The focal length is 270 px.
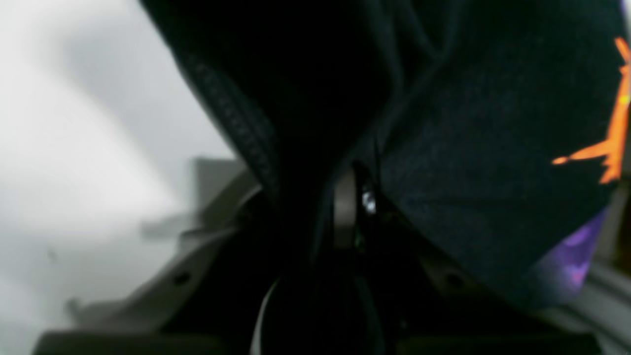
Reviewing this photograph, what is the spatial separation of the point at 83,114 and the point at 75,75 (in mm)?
11

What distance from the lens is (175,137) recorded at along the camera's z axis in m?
0.09

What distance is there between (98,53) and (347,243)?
3.70 inches

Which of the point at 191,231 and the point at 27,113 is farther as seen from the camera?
the point at 191,231

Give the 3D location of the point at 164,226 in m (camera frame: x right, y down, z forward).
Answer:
(-0.057, 0.017, 0.098)

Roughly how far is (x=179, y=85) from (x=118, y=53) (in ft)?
0.06

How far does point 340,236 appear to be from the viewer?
90mm

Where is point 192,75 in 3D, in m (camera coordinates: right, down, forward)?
(-0.040, -0.033, 0.084)

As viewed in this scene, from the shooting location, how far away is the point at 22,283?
8.7cm

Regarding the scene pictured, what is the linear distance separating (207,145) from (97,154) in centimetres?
3.3

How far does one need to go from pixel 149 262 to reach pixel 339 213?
2.93 inches

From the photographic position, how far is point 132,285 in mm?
101

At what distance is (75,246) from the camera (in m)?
0.09

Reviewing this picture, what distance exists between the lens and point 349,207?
89 millimetres

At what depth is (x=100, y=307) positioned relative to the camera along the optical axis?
0.10 metres

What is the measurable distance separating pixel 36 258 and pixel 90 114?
0.05 metres

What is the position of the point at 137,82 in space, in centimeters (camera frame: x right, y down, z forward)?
(-5.7, -3.0, 8.2)

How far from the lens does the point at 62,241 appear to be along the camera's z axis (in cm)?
8.7

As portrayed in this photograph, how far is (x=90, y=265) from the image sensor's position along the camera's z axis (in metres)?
0.09
